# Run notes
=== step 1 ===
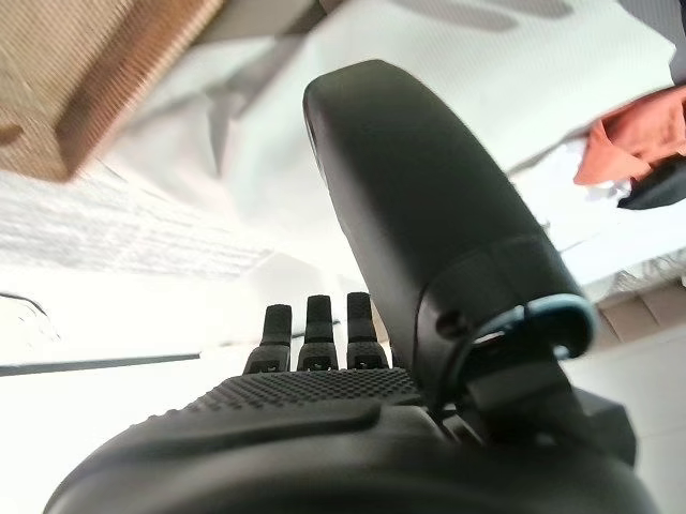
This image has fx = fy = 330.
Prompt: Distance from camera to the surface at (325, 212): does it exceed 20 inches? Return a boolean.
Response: False

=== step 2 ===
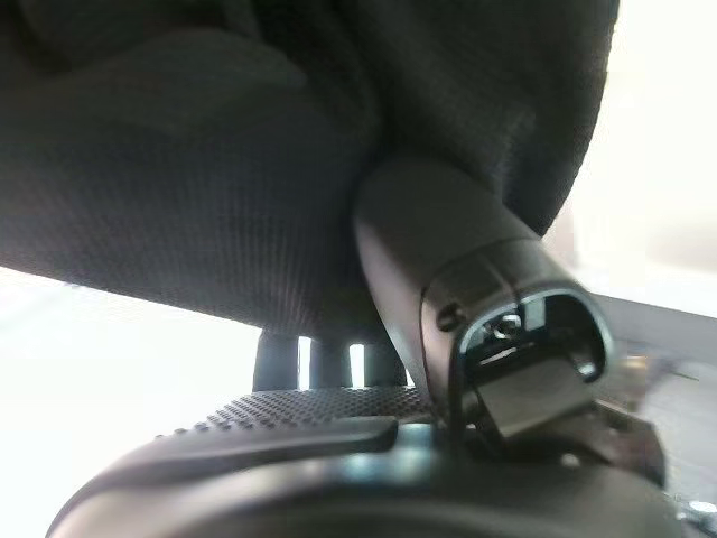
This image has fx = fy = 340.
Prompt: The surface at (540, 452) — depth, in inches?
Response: 1.9

